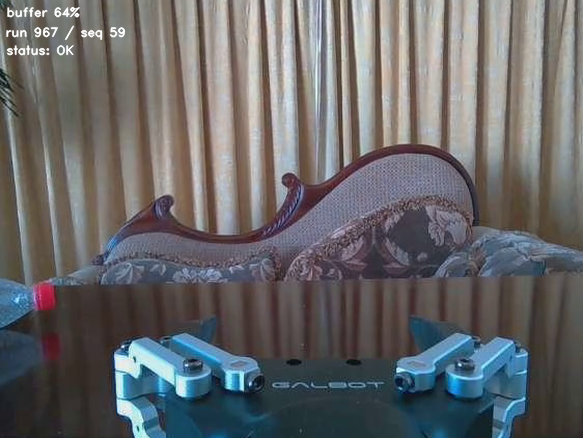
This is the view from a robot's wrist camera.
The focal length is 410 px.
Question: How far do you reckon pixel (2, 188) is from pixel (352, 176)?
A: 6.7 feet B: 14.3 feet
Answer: A

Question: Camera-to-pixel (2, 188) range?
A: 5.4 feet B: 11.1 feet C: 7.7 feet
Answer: C

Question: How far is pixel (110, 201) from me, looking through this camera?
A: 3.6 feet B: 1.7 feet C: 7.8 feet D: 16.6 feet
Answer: C

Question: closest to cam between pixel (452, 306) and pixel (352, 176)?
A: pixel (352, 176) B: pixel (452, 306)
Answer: B

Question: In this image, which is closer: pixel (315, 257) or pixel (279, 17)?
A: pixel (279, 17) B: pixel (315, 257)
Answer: B

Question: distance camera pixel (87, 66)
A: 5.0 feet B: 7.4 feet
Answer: B

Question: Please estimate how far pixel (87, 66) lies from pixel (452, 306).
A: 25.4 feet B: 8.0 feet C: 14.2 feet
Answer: B

